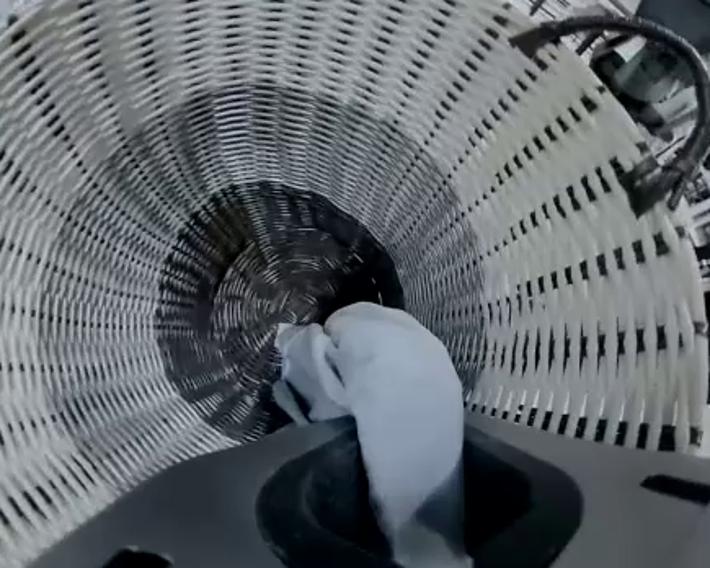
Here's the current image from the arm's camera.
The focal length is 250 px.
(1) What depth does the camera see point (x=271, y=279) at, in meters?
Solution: 0.421 m
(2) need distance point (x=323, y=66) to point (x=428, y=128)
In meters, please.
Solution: 0.119 m
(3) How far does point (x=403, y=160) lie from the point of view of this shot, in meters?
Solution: 0.223 m
